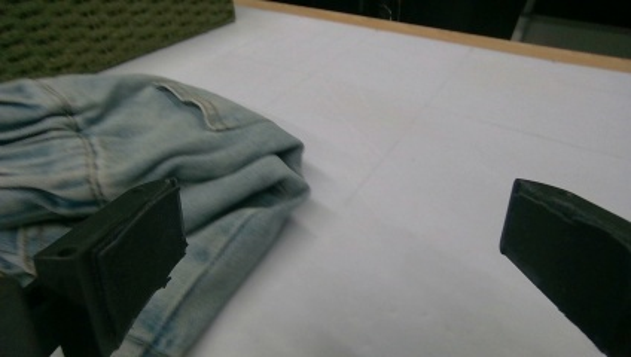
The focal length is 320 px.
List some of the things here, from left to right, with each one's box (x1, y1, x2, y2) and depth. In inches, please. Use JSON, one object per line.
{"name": "folded blue denim garment", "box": [0, 74, 308, 357], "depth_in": 6.7}
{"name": "green woven basket", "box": [0, 0, 235, 82], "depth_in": 11.8}

